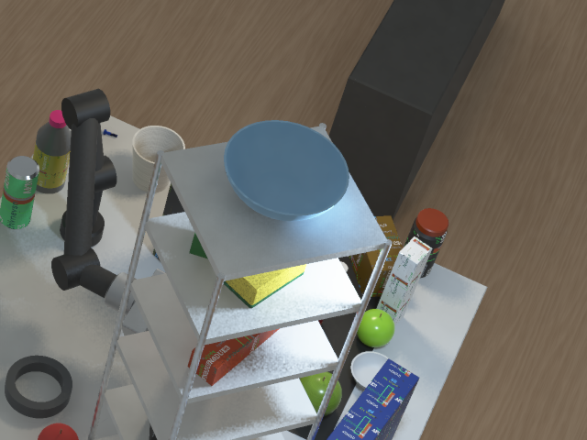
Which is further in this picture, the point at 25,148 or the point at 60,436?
the point at 25,148

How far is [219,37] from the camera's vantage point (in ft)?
14.770

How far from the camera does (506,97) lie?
458.2 cm

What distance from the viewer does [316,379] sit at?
3038 millimetres

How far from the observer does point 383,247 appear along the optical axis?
8.018 feet

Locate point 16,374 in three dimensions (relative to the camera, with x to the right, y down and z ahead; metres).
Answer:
(-0.433, 0.242, 2.980)

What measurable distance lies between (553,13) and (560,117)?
37.6cm

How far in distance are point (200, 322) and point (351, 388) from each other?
2.366 feet

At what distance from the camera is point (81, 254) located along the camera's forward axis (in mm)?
3002

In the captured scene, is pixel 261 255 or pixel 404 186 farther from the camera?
pixel 404 186

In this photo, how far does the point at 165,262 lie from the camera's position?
2.511 metres

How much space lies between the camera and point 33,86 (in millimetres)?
4263

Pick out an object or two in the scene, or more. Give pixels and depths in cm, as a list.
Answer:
- box [404,279]: 313.0 cm
- can [18,192]: 312.1 cm

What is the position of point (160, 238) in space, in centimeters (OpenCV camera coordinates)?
(-17.7, 2.5, 253.6)

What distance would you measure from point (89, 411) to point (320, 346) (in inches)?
20.10

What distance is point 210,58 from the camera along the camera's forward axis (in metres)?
4.448

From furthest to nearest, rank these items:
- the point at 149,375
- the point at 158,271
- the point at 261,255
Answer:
the point at 158,271 → the point at 149,375 → the point at 261,255

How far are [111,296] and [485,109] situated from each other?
5.827 ft
